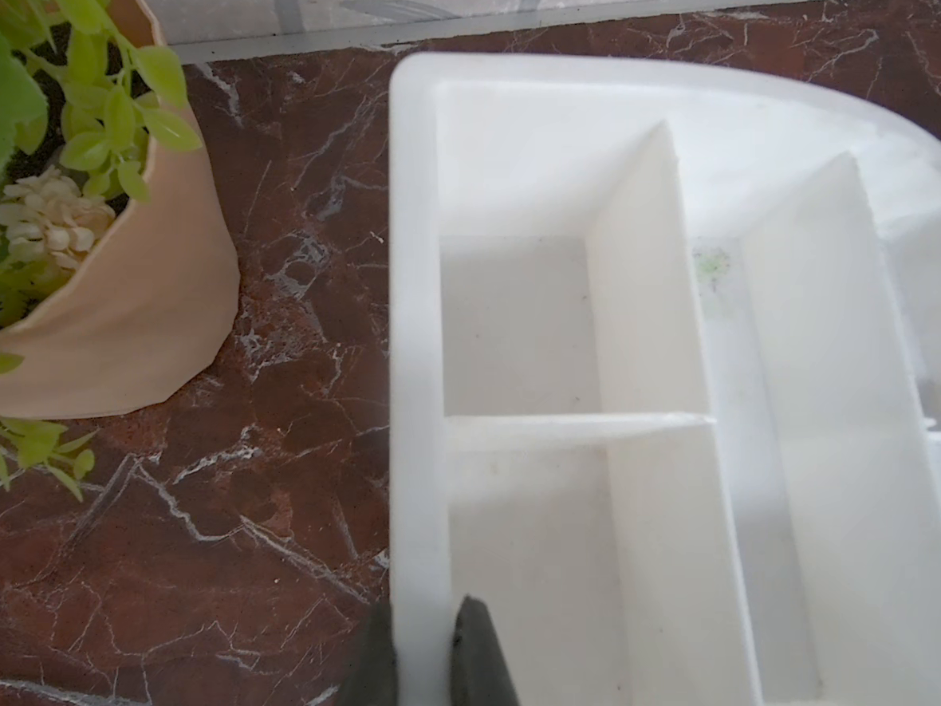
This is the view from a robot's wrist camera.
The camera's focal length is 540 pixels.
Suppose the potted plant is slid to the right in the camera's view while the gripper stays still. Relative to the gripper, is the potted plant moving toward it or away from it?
toward it
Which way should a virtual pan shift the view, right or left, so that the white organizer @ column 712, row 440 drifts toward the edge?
left
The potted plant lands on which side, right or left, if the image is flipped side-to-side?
right
